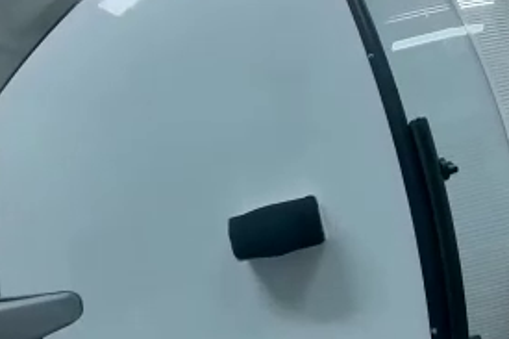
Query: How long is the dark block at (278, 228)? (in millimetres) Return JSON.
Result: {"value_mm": 104}
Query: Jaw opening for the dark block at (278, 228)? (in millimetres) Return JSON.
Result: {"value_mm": 55}
